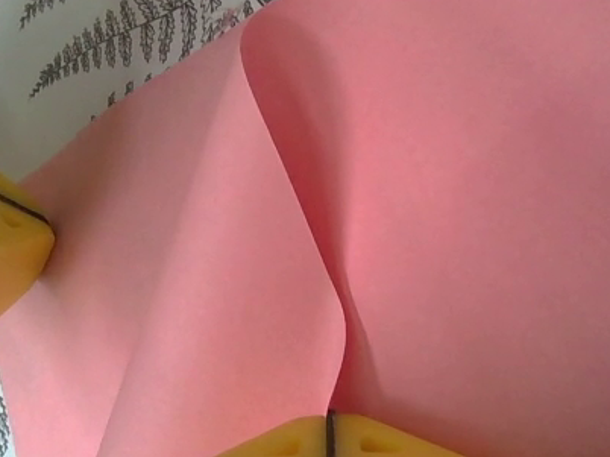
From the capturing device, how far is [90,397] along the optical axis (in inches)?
4.88

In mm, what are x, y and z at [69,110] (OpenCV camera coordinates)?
(-52, -26, 131)

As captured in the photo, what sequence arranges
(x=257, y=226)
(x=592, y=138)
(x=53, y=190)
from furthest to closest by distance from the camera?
1. (x=53, y=190)
2. (x=257, y=226)
3. (x=592, y=138)

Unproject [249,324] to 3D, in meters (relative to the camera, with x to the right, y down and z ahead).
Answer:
(-0.010, 0.017, 0.104)

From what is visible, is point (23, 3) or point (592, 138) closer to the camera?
point (592, 138)

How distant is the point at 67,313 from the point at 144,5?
0.07 m

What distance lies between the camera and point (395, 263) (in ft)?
0.31

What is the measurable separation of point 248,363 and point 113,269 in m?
0.04

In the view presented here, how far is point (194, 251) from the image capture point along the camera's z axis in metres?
0.11

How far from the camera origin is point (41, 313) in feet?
0.43

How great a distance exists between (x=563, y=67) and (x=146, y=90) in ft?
0.26

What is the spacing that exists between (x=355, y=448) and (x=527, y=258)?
3.6cm

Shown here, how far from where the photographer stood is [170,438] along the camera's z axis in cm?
11.0

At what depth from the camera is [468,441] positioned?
8.8 centimetres

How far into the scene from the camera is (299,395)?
0.330 feet

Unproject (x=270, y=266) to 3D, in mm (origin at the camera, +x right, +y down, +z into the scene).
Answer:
(-6, 7, 103)

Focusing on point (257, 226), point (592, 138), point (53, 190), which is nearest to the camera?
point (592, 138)

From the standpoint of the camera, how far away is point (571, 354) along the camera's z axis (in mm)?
81

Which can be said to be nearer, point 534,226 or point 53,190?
point 534,226

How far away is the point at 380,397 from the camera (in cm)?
9.4

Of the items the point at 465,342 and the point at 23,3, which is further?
the point at 23,3

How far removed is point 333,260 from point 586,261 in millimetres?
39
